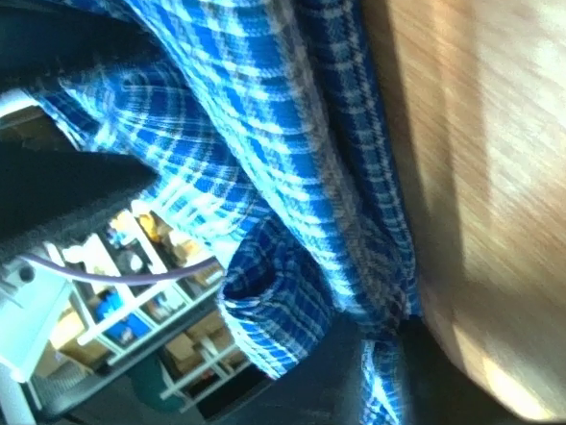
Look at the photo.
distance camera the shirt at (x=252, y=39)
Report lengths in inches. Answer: approx. 3.3 in
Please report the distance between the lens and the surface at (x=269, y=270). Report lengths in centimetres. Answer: approx. 14.3 cm
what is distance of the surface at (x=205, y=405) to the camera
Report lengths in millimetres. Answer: approx. 4833 mm
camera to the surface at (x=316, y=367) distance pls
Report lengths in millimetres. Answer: approx. 102 mm
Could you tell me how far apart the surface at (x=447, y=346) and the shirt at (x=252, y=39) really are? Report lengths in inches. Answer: approx. 4.5 in
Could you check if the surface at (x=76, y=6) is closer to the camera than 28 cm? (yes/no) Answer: yes
